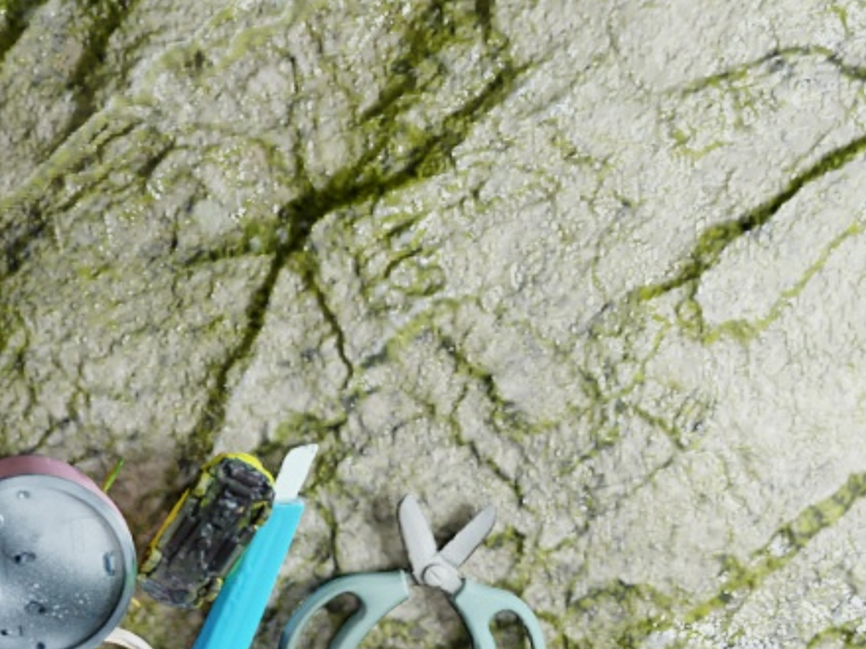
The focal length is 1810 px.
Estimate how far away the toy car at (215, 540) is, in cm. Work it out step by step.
Endpoints: (257, 459), (156, 601)
Physical span: about 10.0 cm
Span in the image = sqrt((257 - 156)^2 + (601 - 459)^2) = 174 px
Distance from the camera = focal length * physical span / span in the image = 1810 * 10.0 / 174 = 104.0 cm
